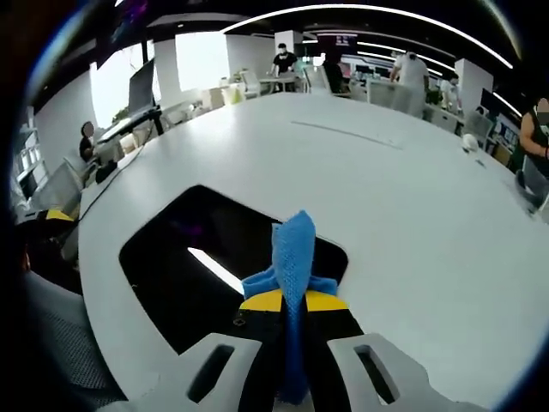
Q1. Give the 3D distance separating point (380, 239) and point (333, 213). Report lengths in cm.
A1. approximately 6.1 centimeters

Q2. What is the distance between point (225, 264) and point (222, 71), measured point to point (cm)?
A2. approximately 553.5 centimeters

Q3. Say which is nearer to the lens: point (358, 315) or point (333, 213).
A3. point (358, 315)

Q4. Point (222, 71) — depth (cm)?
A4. approximately 371.9 centimeters

